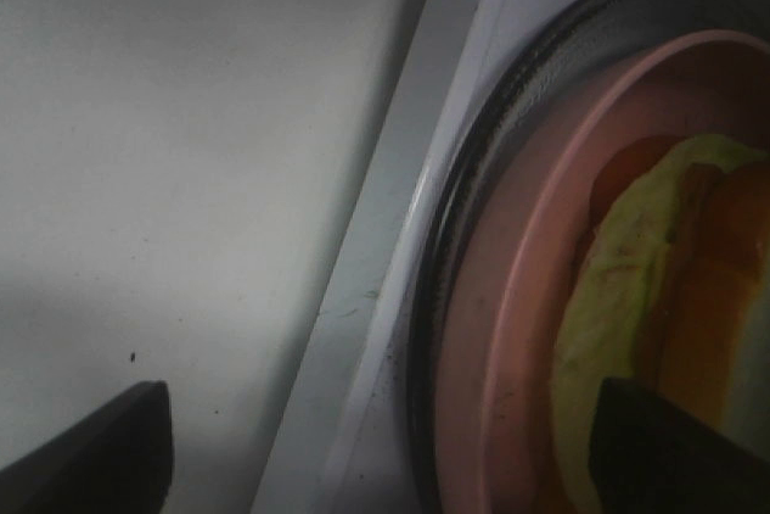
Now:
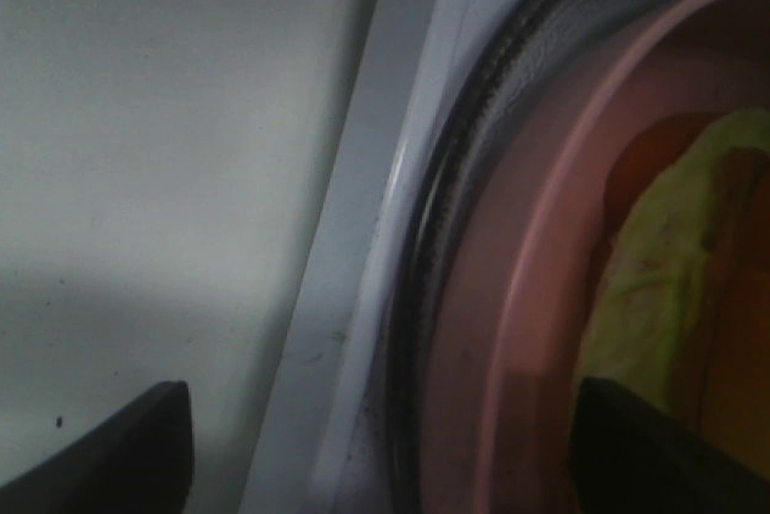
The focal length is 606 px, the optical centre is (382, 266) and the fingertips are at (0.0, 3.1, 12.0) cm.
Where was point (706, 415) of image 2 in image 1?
[662, 375]
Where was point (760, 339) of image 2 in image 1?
[708, 313]
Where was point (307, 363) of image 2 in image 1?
[343, 317]
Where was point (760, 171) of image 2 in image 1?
[716, 182]
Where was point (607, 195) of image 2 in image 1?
[593, 195]
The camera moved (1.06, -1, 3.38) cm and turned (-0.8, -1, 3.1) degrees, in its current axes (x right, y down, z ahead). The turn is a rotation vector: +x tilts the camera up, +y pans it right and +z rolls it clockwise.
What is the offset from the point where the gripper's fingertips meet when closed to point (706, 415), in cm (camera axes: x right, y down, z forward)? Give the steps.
In image 1: (662, 375)
Lens distortion: small
With the camera's turn undone = (662, 375) rotated by (0.8, 1, -3.1) degrees = (680, 351)
Disparity in y = 351 - 415 = -64 px
Pixels from centre = 351 - 266 = 85 px
Depth = (focal length * move down - pixels from centre * move ahead) / disparity = (606 * (-1) - 85 * 3.38) / (-64) = (-606 - 287.3) / (-64) = -893.3 / (-64) = 14.0 cm
Right of the camera = (x - centre x) * depth / focal length = (706 - 382) * 14.0 / 606 = 7.5 cm
Down from the camera = (y - centre y) * depth / focal length = (415 - 266) * 14.0 / 606 = 3.4 cm
Offset = (right, down, depth) - fingertips = (7.5, 3.4, 14.0) - (0.0, 3.1, 12.0) = (7.5, 0.3, 2.0) cm
Between the fingers? no
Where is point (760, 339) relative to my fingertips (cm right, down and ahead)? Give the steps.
In image 1: (708, 313)
Lens distortion: small
With the camera's turn undone = (708, 313) rotated by (0.8, 1, -3.1) degrees = (723, 287)
Disparity in y = 287 - 339 = -52 px
Pixels from centre = 287 - 266 = 21 px
Depth = (focal length * move down - pixels from centre * move ahead) / disparity = (606 * (-1) - 21 * 3.38) / (-52) = (-606 - 70.98) / (-52) = -676.98 / (-52) = 13.0 cm
Right of the camera = (x - centre x) * depth / focal length = (760 - 382) * 13.0 / 606 = 8.1 cm
Down from the camera = (y - centre y) * depth / focal length = (339 - 266) * 13.0 / 606 = 1.6 cm
Offset = (right, down, depth) - fingertips = (8.1, 1.6, 13.0) - (0.0, 3.1, 12.0) = (8.1, -1.5, 1.0) cm
Between the fingers? no
